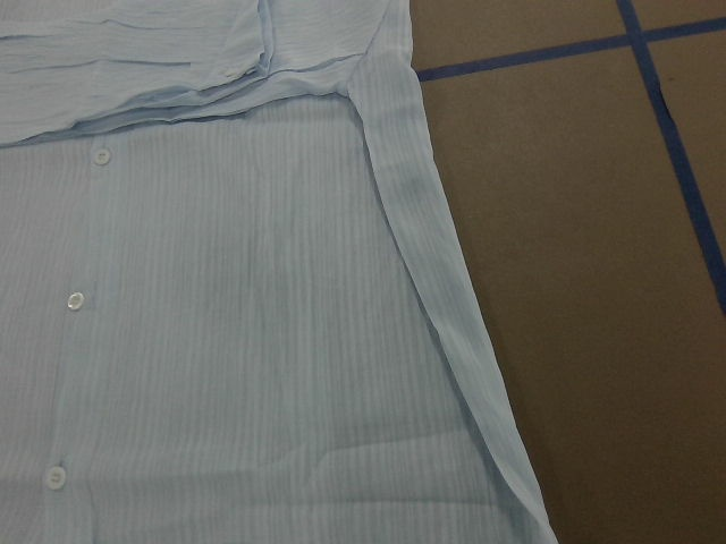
**The spot at column 705, row 513 is how far from the camera in inches?**
10.0

**The spot at column 541, row 517 is how far from the camera in inches?**
10.0

**How distant is the spot at column 541, row 517 from the spot at column 515, row 472 in inches?**
0.9

**What's the camera depth reading for the spot at column 425, row 360 in inches?**
11.8

**What's the camera's distance to the spot at column 322, row 426 in inches?**
11.6

**Could you estimate how far the spot at column 399, row 431 is from the camera in inches?**
11.3

**Judge whether the spot at column 559, row 368 lies more than 5.5 in away from the camera. True or false?**
True

